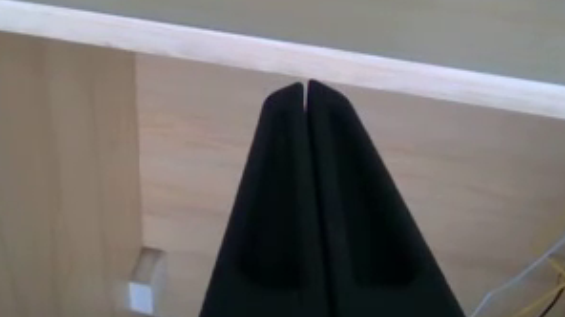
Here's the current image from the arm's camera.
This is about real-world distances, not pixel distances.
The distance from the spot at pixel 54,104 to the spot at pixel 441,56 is 17 inches.
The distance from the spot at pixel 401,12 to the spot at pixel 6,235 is 16 inches.
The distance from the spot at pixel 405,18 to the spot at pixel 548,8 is 4 inches.
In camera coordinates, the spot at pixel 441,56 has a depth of 12 inches.
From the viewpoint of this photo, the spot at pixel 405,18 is 13 inches away.
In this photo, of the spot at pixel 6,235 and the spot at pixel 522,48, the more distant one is the spot at pixel 6,235.
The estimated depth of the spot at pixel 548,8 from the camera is 15 inches.
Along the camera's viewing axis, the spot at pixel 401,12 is 14 inches out.
